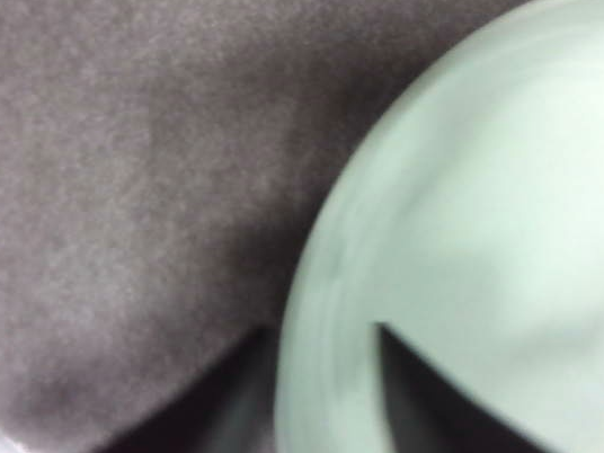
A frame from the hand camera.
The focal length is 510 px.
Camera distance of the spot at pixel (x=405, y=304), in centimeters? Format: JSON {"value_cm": 14.4}
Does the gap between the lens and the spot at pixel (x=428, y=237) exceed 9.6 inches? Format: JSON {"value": false}
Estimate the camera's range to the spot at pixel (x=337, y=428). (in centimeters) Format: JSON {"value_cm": 14.1}
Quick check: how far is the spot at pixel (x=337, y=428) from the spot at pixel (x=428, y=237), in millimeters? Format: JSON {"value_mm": 59}
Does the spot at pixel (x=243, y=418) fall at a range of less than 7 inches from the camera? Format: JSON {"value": true}
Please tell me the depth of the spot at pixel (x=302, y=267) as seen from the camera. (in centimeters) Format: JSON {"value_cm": 13.0}
